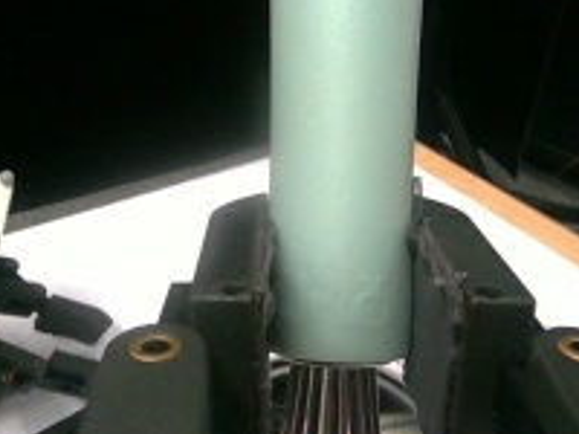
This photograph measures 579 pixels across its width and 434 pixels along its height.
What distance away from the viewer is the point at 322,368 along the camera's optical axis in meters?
0.094

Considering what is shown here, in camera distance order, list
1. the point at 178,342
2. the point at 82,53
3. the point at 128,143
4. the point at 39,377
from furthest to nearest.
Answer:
1. the point at 128,143
2. the point at 82,53
3. the point at 39,377
4. the point at 178,342

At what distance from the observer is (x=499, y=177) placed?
160.4 centimetres

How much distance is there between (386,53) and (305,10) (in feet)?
0.044

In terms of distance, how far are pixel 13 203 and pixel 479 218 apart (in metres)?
1.112

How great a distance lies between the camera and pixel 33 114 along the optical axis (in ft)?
4.140

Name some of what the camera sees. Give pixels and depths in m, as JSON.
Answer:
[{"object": "teal handle", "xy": [348, 105], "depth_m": 0.092}]

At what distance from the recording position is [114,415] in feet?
0.199

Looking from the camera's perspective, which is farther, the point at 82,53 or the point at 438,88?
the point at 438,88

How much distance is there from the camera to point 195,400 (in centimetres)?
6.3

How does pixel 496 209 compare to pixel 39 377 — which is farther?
pixel 496 209

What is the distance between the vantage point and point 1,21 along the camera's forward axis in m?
1.138

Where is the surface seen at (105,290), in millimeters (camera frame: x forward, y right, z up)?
(433, -128, -51)

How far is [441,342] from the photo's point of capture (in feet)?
0.266

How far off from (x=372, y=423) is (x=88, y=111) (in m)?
1.334

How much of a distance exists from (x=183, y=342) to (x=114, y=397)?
1.2 centimetres

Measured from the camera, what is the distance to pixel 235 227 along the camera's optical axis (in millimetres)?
96

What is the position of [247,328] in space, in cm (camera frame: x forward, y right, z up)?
(7.7, -0.5, -1.4)
